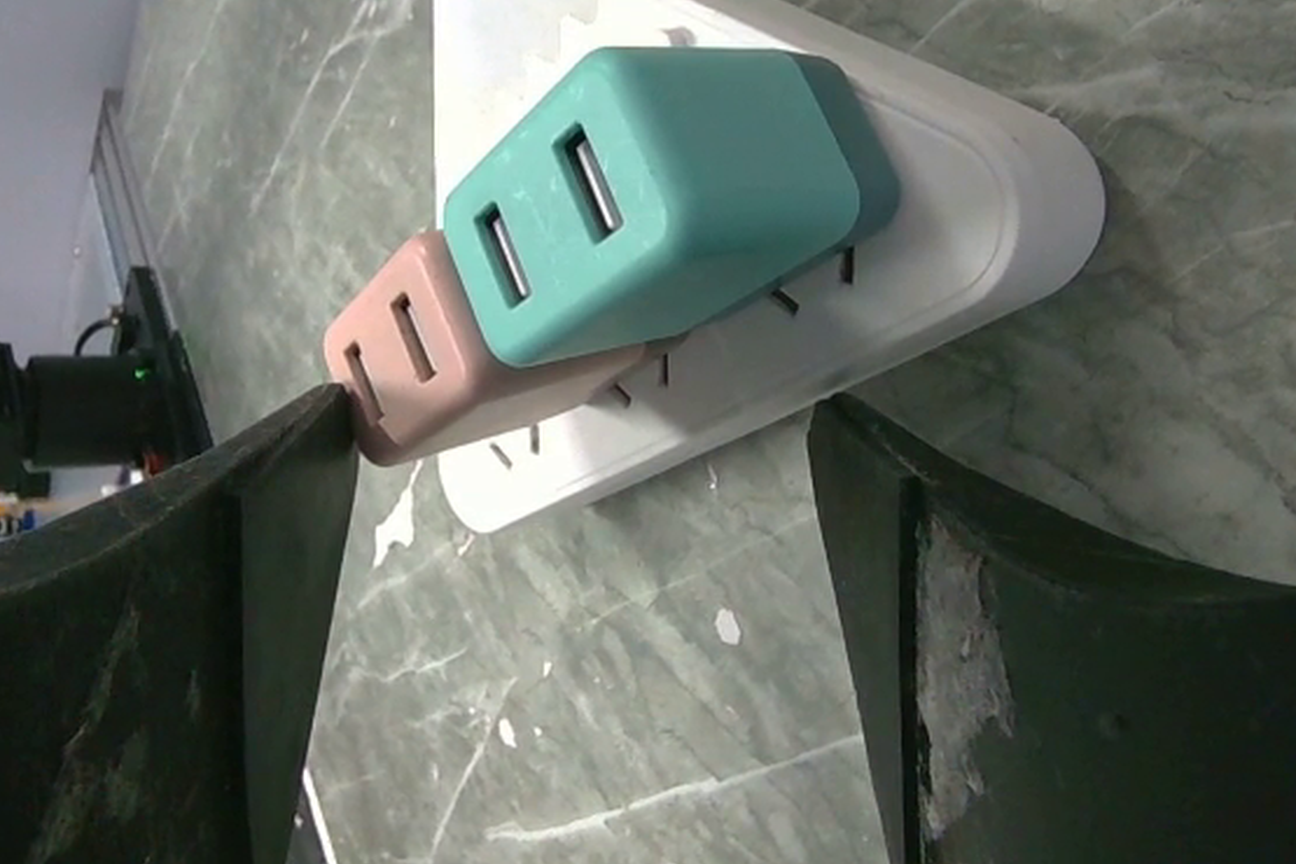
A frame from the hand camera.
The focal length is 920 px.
the teal plug at (676, 178) depth (from camera) (inches): 4
the teal plug at (676, 178) end-to-end length (inches): 2
